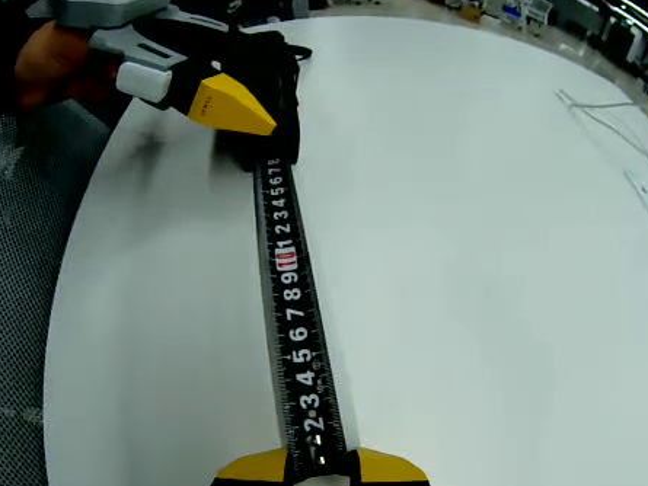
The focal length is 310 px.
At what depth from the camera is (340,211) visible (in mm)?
176

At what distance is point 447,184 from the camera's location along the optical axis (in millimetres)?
189

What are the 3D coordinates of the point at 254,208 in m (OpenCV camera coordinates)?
(-0.042, -0.022, 0.185)

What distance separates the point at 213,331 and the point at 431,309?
0.354 ft

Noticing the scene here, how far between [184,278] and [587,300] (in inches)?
9.74

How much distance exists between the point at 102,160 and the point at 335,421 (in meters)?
0.308

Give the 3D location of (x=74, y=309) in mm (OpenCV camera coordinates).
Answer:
(-159, 34, 146)

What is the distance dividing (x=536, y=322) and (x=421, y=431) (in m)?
0.089

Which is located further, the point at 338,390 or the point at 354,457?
the point at 338,390

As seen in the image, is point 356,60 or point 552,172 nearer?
point 552,172

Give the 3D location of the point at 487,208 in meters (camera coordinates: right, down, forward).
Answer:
(0.104, -0.026, 0.178)

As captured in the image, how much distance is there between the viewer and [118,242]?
0.176 m

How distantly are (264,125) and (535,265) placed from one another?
181 millimetres

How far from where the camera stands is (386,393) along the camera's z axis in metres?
0.121

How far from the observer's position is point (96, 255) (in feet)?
0.558

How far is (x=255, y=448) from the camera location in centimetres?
10.8

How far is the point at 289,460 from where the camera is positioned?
0.273 feet

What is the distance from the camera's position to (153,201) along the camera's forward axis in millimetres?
195

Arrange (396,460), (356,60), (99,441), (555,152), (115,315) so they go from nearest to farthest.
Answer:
(396,460) → (99,441) → (115,315) → (555,152) → (356,60)

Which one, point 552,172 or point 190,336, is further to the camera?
point 552,172

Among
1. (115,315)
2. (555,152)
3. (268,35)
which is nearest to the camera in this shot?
(115,315)

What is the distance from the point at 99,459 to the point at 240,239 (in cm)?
14.8

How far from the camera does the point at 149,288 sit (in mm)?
153
